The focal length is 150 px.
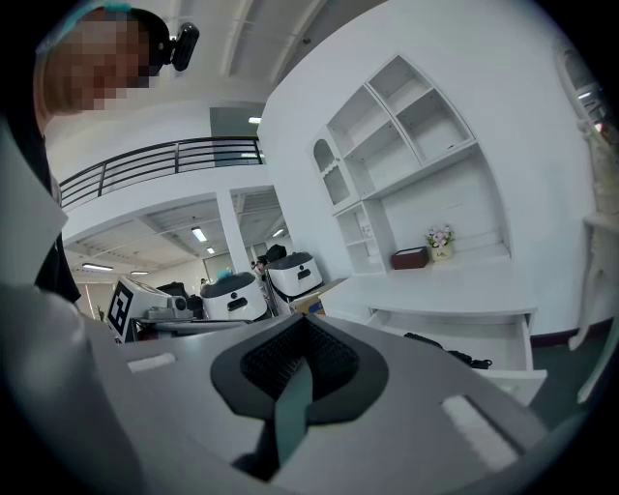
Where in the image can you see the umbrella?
(458, 355)

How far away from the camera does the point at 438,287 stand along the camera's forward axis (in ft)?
1.50

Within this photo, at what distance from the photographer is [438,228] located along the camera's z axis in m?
0.62

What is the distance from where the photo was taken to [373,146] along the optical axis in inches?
31.52

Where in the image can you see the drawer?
(502, 341)

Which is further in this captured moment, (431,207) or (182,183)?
(182,183)

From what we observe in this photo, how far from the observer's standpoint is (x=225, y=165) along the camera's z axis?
6.775ft

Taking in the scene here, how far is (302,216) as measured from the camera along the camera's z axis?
1.92 m

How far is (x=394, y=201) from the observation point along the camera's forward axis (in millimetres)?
908

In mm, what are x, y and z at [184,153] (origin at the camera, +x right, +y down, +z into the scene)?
(-2212, -1634, 1866)

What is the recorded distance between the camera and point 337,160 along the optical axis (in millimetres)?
908

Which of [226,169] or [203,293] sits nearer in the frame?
[203,293]

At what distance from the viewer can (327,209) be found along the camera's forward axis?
4.875 feet

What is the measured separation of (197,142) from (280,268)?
2841 millimetres

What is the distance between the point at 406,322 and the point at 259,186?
2520 mm

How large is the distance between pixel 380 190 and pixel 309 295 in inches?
38.55

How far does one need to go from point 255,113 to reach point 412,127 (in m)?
5.14

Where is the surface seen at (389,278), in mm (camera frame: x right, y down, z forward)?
(468, 198, 770)

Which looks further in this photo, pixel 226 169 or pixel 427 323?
pixel 226 169
